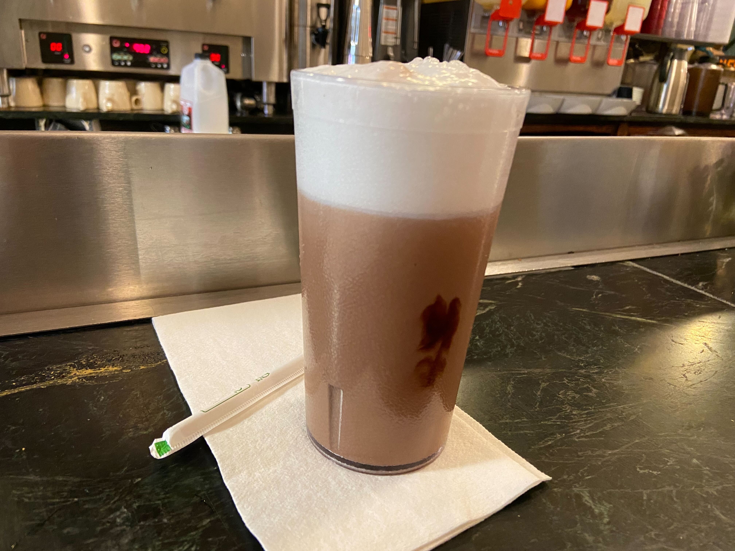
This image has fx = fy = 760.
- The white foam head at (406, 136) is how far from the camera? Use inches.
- 11 in.
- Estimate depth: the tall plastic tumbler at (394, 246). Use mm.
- 284 mm.
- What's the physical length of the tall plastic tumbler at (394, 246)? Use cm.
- 16 cm.
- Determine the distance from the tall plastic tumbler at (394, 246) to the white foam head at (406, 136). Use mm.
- 41 mm.
